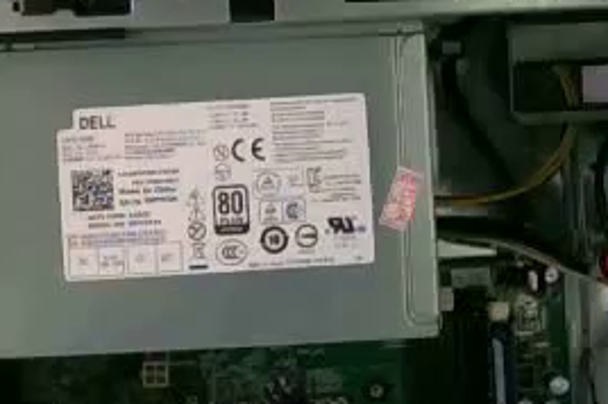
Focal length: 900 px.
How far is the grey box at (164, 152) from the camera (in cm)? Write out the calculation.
Actual size ≈ 7.6 cm
Endpoints: (159, 40), (173, 349)
Size in pixels = √((173 − 159)² + (349 − 40)²) = 309 px
Distance from the camera = focal length × actual size / size in pixels = 900 × 7.6 / 309 = 22.1 cm
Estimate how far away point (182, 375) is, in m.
0.359
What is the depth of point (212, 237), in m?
0.222
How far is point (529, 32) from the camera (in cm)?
22.8
